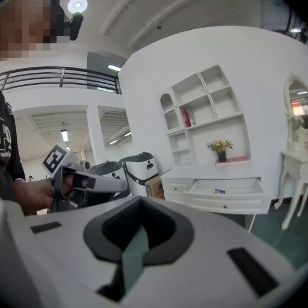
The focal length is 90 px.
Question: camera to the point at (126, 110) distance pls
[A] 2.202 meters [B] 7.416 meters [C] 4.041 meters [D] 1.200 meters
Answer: A

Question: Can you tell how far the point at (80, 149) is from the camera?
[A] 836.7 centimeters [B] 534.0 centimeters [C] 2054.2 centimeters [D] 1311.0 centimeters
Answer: B

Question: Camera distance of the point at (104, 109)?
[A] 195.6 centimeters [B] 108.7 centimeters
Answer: A

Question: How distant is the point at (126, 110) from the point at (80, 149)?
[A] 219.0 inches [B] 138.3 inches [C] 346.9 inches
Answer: A

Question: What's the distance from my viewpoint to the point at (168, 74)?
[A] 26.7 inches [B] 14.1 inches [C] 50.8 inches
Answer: C

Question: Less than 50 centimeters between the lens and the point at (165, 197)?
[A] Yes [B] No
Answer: B

